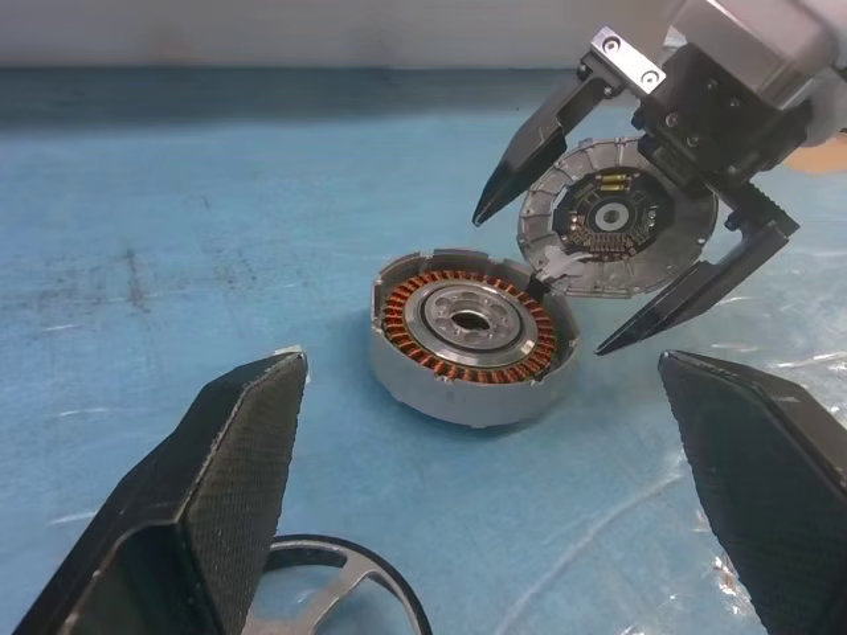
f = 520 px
Verify: width of the round shallow silver-grey motor housing at (474, 349) > 20 cm? Answer: No
From where this photo was taken, how far away is the round shallow silver-grey motor housing at (474, 349)? Measure in centimetres. Answer: 22.4 cm
Compute the norm of the vector from the round shallow silver-grey motor housing at (474, 349) to the lid at (606, 228). Measure in centimetres. Answer: 8.0 cm
what depth is the lid at (606, 228) at
Measure in centimetres. Answer: 23.0 cm
